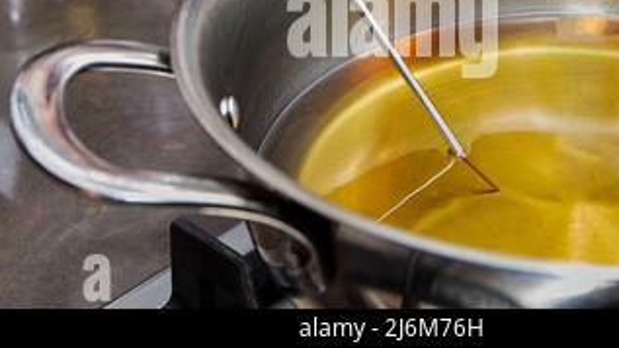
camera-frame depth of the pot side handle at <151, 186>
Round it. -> 24 inches.
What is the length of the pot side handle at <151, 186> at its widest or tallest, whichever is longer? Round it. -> 5 inches.
